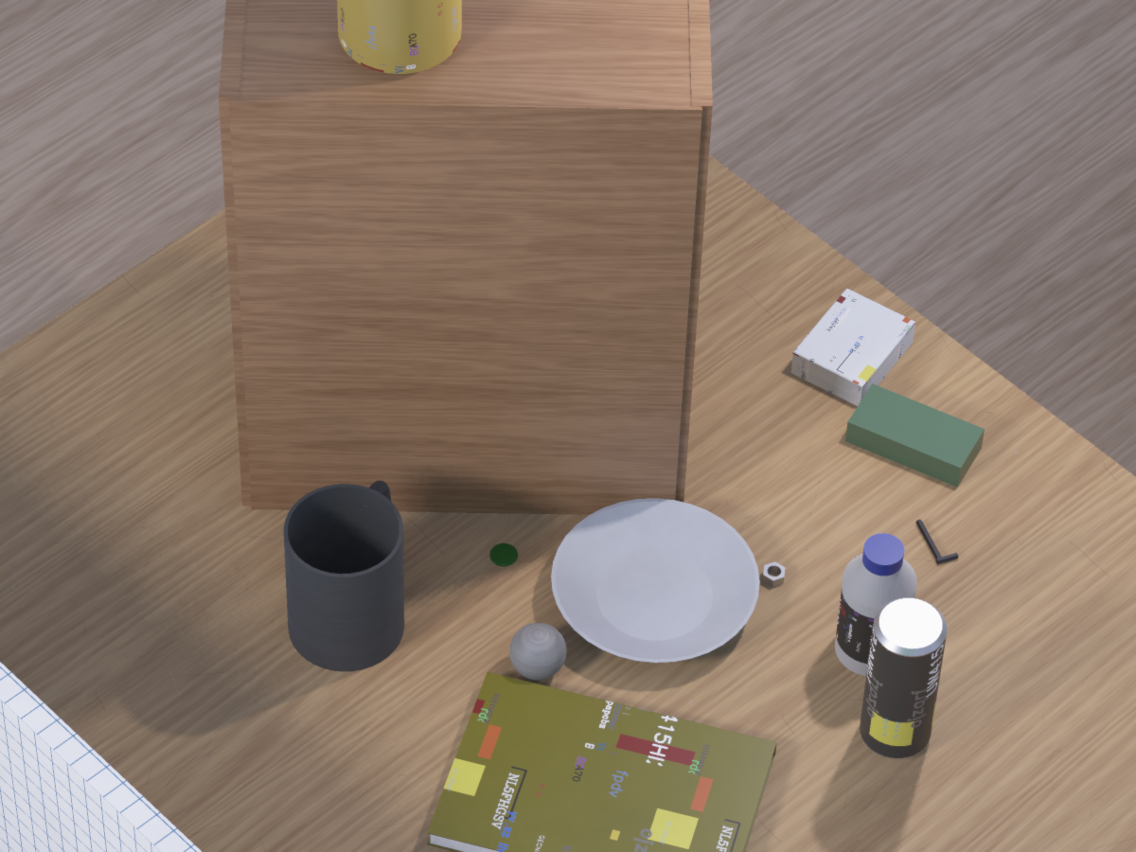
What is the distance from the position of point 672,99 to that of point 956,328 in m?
1.76

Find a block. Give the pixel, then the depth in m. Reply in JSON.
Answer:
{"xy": [914, 434], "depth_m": 3.181}

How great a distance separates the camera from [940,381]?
3248 mm

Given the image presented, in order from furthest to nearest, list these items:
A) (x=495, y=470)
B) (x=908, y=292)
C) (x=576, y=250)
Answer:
(x=908, y=292)
(x=495, y=470)
(x=576, y=250)

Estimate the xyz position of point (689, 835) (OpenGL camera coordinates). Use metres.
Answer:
(0.088, -0.296, -2.941)

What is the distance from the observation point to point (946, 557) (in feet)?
10.26

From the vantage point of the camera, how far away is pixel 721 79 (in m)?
4.78

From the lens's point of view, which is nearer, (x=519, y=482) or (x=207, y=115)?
(x=519, y=482)

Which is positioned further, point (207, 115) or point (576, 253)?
point (207, 115)

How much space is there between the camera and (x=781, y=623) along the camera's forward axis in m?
3.09

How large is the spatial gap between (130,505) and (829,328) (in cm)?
57.4

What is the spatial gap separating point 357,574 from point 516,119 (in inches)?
14.56

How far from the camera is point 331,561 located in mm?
3081

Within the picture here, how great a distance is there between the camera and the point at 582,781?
296.9 cm

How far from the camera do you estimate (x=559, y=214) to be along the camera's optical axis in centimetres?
289.3

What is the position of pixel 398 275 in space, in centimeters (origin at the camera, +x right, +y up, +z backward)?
(-12.3, 10.9, -294.2)

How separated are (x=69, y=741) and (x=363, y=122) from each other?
47.2 centimetres

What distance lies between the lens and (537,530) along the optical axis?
3.14 metres

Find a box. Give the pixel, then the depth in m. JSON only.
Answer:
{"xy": [852, 346], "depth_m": 3.235}
